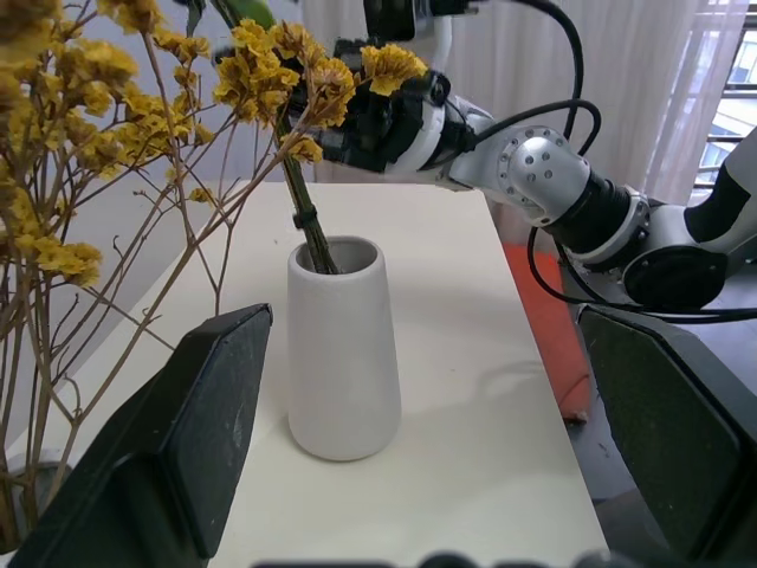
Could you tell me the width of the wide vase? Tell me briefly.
Roughly 2.7 inches.
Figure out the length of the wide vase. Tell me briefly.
around 6.0 inches
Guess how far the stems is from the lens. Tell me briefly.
Roughly 10.8 inches.
